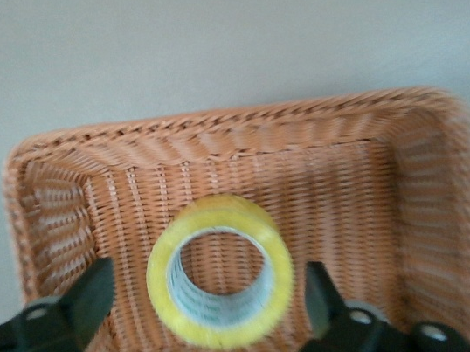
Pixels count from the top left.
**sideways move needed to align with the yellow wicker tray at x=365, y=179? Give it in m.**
From here, 0.128 metres right.

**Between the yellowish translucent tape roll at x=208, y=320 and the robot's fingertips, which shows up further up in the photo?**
The robot's fingertips are further up in the photo.

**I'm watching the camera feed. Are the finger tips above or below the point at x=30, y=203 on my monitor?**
In the photo, the finger tips are below the point at x=30, y=203.

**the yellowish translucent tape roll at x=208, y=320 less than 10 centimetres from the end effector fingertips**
no

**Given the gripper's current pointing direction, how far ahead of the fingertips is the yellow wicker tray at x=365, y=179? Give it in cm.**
Around 13.6 centimetres to go.

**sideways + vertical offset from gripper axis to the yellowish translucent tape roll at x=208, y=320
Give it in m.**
Move the gripper 0.009 metres left and 0.081 metres down.

